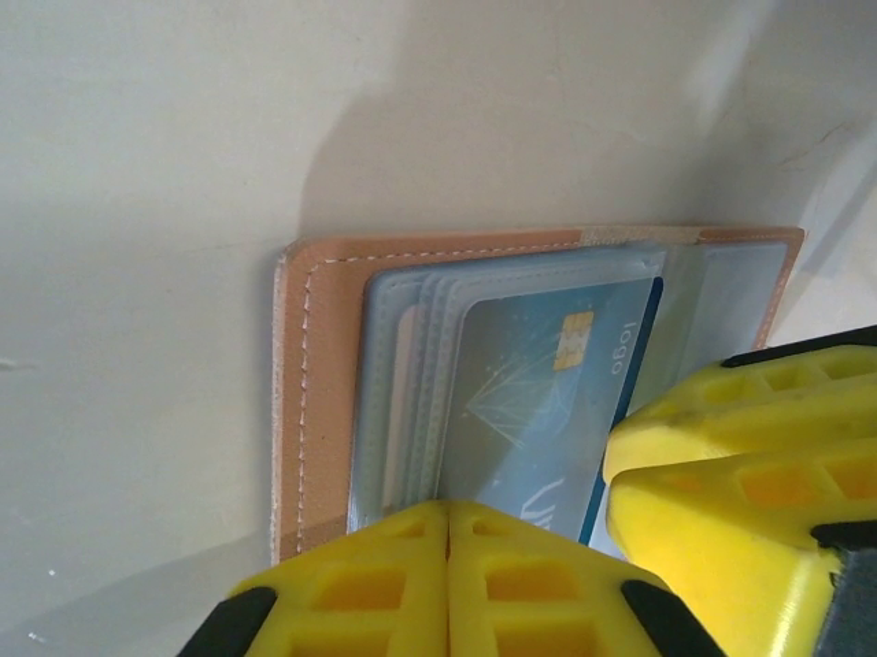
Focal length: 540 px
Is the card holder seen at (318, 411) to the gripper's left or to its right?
left
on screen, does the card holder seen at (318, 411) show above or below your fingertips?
above
